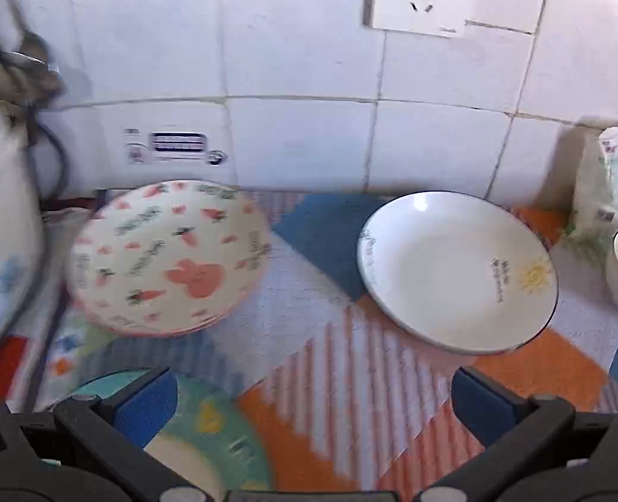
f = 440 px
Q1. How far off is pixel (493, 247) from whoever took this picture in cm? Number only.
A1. 45

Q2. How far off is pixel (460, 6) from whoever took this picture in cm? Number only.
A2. 35

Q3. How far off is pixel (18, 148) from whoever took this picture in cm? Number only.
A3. 35

